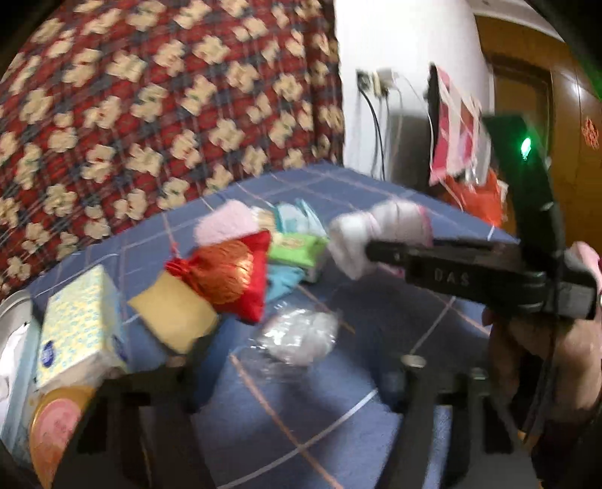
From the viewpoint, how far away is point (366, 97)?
1.839 ft

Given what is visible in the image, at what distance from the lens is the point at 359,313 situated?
188 millimetres

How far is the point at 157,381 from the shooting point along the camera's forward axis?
0.213ft

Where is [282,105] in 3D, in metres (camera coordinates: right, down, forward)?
(-0.028, -0.365, 0.467)

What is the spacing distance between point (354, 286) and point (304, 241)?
6.7cm

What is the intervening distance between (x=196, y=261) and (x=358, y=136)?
68.0cm

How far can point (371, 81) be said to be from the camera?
0.578 metres

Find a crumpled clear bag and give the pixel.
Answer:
(297, 334)

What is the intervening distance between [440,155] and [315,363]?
853mm

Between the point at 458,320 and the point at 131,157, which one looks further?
the point at 131,157

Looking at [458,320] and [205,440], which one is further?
[458,320]

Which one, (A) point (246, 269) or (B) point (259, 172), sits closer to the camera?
(A) point (246, 269)

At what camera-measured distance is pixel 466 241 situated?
0.499 ft

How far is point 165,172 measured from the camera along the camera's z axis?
0.392 m

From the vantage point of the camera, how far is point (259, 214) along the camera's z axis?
0.924 ft

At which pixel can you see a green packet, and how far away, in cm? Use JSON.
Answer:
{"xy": [297, 250], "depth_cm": 21.9}

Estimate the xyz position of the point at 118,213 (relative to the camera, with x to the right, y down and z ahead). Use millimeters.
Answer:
(-355, -89, 359)

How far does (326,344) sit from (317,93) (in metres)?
0.586

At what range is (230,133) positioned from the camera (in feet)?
1.419
